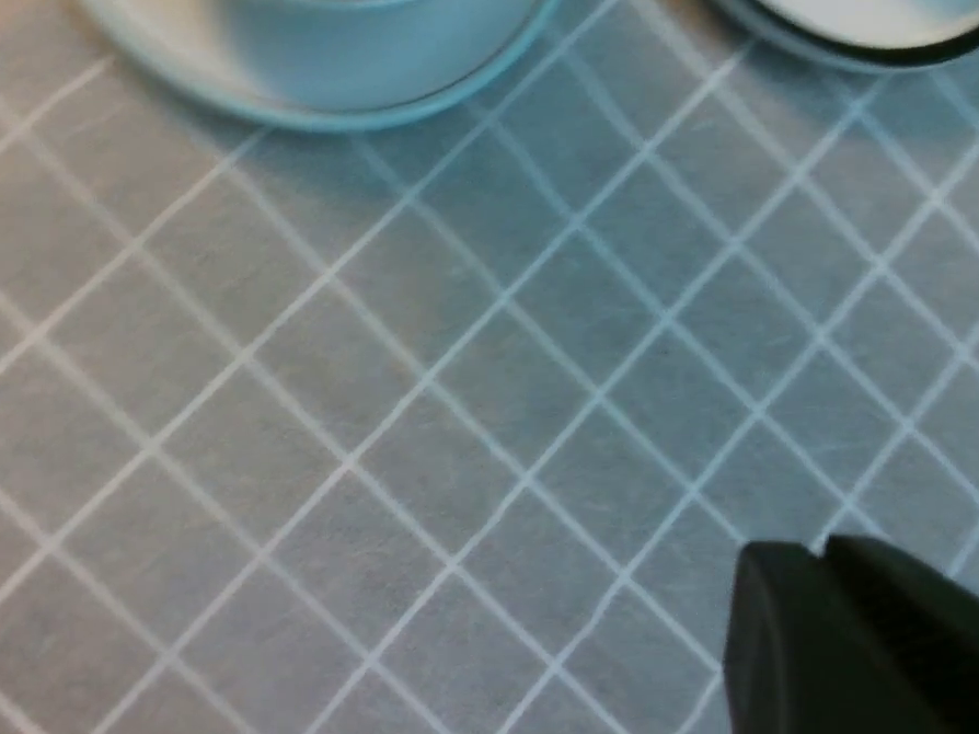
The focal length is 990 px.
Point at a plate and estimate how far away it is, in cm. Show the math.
Position in the image: (315, 69)
Edges: (111, 38), (533, 38)
Apparent span = 533 − 111 = 422 px
Real span ≈ 13.5 cm
Distance from the camera = focal length × real span ÷ apparent span = 990 × 13.5 ÷ 422 = 31.7 cm
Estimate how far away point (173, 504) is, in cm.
30.9
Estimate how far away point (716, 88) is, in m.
0.374
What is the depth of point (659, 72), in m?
0.369
